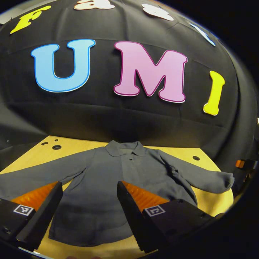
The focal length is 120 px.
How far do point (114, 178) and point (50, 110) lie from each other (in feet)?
1.641

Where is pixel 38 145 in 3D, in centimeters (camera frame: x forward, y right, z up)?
(51.5, -52.4, -11.3)

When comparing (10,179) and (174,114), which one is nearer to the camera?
(10,179)

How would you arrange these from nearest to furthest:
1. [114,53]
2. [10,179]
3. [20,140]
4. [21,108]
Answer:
[10,179], [114,53], [21,108], [20,140]

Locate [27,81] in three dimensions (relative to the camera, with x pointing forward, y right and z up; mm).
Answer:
(376, -499, 307)

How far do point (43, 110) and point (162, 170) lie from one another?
27.63 inches

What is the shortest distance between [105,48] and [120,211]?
66.9 cm

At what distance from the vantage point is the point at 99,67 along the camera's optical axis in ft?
1.357

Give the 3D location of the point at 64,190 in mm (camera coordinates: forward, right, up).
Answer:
(277, -189, -229)

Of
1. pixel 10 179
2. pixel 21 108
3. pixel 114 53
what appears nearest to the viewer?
pixel 10 179

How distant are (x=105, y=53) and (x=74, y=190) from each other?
612 millimetres

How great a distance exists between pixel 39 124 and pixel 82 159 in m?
0.398

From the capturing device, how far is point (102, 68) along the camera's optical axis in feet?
1.370

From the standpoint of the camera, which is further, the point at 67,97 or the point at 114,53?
the point at 67,97

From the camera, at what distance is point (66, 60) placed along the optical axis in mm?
373

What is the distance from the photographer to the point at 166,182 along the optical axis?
1.335ft

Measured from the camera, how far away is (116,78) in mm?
449

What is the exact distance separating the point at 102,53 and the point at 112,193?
0.608 meters

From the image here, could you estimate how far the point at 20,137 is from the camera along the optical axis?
50.8 cm

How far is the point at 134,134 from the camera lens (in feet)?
2.053

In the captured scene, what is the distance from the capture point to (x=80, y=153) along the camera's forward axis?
0.501 metres

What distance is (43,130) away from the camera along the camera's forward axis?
582 millimetres
